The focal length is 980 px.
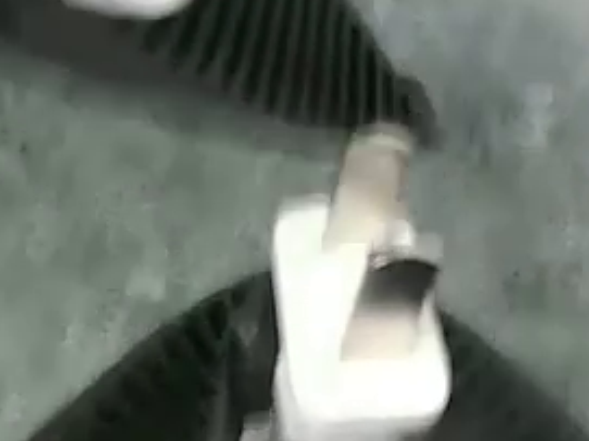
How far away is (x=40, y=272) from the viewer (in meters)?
0.241

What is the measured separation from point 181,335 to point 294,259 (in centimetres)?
1.8

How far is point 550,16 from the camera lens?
0.272m

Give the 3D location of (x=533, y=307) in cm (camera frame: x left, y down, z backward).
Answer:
(-6.4, 2.4, -26.1)

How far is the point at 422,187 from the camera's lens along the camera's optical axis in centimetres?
25.9

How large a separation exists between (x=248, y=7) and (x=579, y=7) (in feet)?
0.660

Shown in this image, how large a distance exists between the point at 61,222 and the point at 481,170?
109 mm

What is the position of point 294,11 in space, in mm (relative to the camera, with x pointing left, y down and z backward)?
(0, -22, -103)

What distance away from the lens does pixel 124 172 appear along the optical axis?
9.70 inches

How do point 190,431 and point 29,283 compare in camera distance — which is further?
point 29,283

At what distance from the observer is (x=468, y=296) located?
0.258 meters

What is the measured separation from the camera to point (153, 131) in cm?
24.8

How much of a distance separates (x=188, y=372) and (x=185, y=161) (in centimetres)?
14.0

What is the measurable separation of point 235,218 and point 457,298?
0.203 ft

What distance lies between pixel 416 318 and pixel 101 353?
15.0 centimetres

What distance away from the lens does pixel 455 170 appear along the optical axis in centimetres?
26.1

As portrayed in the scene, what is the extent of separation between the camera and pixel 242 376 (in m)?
0.117

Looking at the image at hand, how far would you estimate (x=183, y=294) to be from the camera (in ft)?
0.808

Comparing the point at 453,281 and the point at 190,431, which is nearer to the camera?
the point at 190,431

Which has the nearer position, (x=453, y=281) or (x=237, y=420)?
(x=237, y=420)

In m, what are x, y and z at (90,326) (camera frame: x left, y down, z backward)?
(0.048, 0.025, -0.242)
